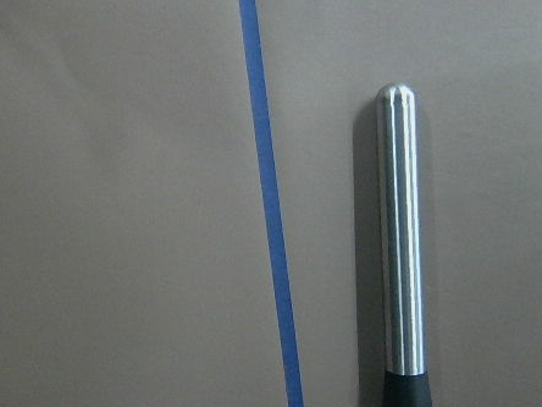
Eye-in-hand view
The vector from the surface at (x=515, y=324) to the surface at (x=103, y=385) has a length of 0.266 metres.
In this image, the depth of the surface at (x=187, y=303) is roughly 0.352 metres.
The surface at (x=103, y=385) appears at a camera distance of 0.352 metres.
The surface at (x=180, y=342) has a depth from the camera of 0.354 metres.
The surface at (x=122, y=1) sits 0.328 metres from the camera.
